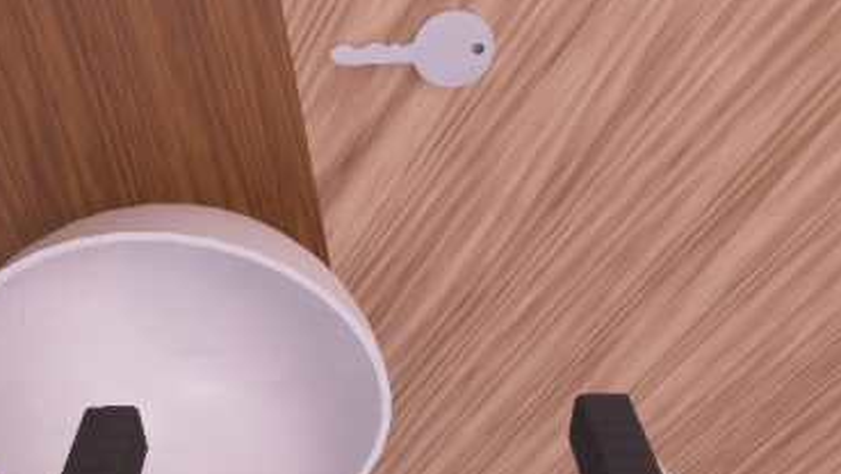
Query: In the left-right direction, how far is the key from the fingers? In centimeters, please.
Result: right by 3
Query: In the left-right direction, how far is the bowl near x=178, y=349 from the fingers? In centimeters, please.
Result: left by 7
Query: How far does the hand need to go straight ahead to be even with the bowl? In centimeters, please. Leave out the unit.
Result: 15
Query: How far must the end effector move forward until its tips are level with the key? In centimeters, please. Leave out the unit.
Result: 15
